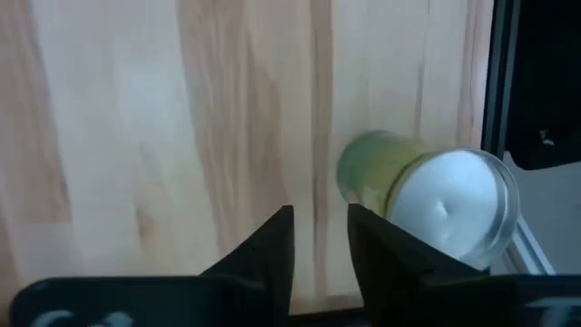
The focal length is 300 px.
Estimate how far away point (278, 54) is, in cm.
20.5
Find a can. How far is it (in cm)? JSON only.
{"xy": [442, 191], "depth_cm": 12.7}
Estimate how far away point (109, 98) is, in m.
0.195
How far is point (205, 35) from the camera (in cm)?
19.6
